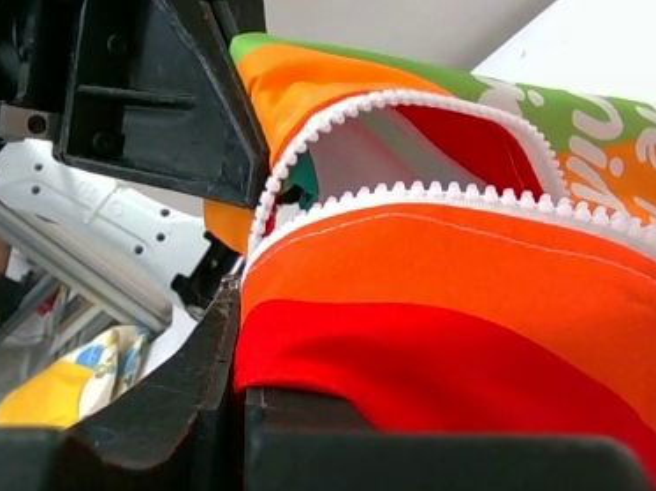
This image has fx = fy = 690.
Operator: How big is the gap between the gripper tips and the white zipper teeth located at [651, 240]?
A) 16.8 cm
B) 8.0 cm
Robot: B) 8.0 cm
